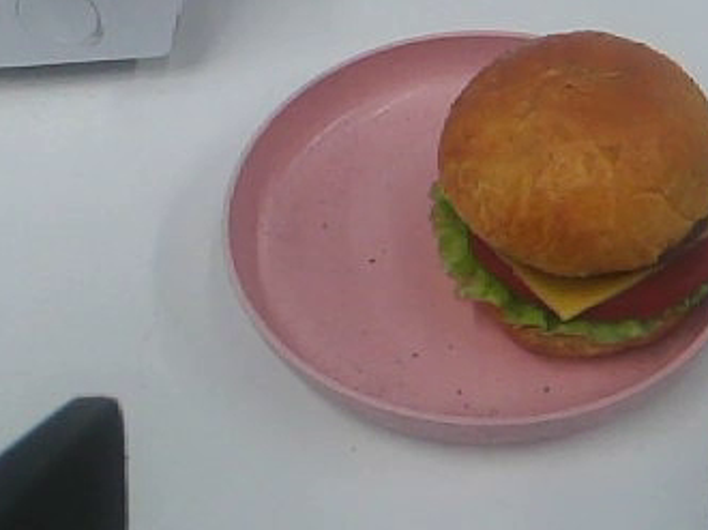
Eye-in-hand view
Find the left/right offset of the burger relative to the tips of the gripper. Give it in cm. Roughly 5.4 centimetres right.
In this picture, the pink speckled plate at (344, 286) is left of the gripper or right? That's left.
Need depth of the pink speckled plate from the camera. Give it in cm. Looks like 42.9 centimetres.
What forward advance puts the fingertips level with the burger (cm)? 21.1 centimetres along the approach axis.
